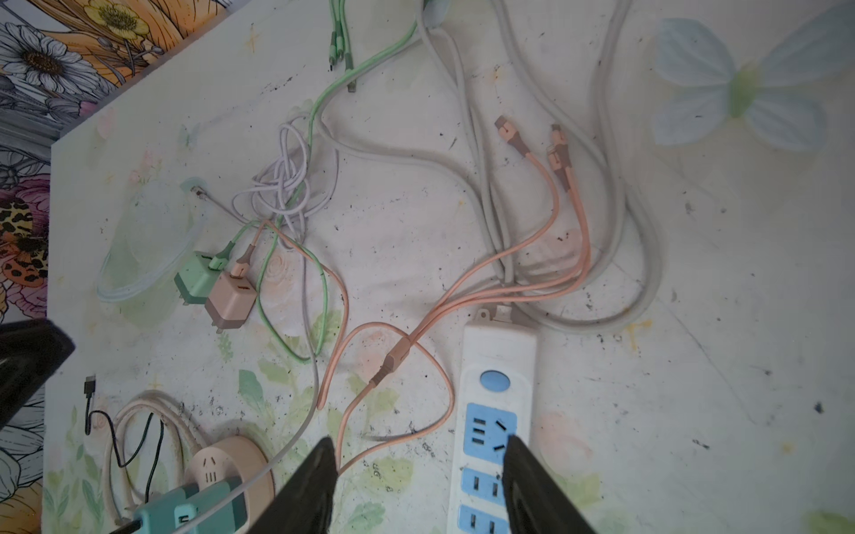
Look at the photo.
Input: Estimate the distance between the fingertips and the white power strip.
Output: 12.7 centimetres
